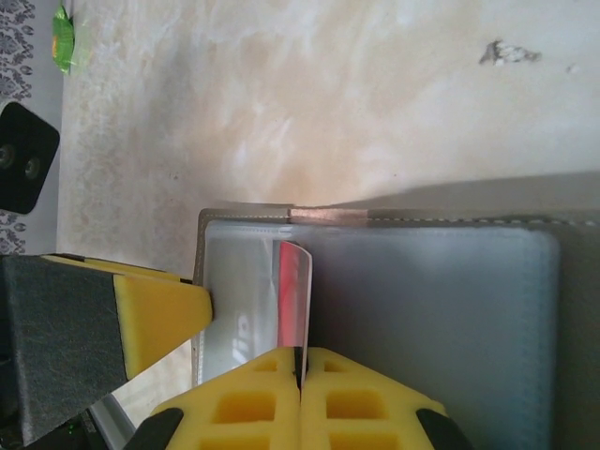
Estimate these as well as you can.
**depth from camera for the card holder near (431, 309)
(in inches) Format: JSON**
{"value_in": 3.5}

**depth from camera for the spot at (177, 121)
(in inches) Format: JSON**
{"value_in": 8.5}

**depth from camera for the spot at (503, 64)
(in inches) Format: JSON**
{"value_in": 3.2}

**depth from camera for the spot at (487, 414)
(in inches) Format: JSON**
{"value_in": 3.1}

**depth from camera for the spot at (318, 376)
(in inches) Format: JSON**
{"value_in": 3.0}

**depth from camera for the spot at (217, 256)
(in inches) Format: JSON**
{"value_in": 6.1}

